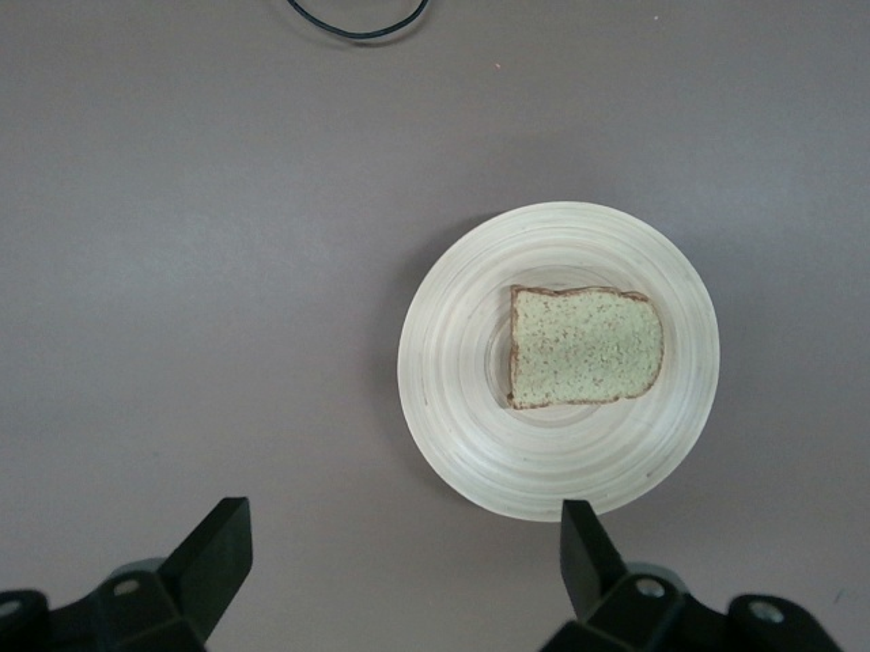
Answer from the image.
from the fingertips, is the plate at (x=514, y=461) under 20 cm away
No
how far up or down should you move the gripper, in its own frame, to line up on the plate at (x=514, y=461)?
Down 9.6 cm
